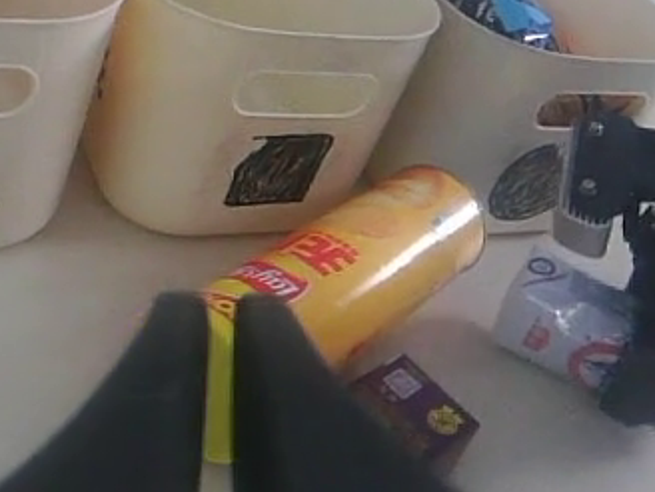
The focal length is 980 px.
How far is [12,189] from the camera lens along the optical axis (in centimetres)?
47.3

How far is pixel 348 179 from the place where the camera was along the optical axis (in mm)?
569

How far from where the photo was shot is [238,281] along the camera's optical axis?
17.67 inches

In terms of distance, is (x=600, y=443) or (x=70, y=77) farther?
(x=600, y=443)

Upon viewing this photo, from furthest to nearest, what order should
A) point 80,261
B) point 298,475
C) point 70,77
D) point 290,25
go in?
1. point 290,25
2. point 80,261
3. point 70,77
4. point 298,475

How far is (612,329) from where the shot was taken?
524 mm

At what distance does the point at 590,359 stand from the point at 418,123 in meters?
0.158

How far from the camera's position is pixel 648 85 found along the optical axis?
0.581 metres

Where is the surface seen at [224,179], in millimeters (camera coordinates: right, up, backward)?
(-55, 36, -525)

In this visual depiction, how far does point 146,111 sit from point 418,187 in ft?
0.507

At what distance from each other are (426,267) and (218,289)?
117 mm

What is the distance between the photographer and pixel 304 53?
0.474 meters

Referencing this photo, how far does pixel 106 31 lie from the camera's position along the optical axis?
17.40 inches

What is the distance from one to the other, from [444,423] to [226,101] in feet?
0.598

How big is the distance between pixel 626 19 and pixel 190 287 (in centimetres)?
33.8

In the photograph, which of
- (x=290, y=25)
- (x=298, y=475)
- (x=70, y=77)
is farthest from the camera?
(x=290, y=25)

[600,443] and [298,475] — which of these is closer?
[298,475]

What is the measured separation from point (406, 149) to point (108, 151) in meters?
0.177

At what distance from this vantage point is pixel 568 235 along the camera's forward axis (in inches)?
21.03

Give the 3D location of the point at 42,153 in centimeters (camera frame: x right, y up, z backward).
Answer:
(-13.9, 4.5, -46.8)

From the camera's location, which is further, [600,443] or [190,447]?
[600,443]

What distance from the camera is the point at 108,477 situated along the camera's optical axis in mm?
75

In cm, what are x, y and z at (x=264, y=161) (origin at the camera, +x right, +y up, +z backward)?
(-3.4, 4.5, -52.6)
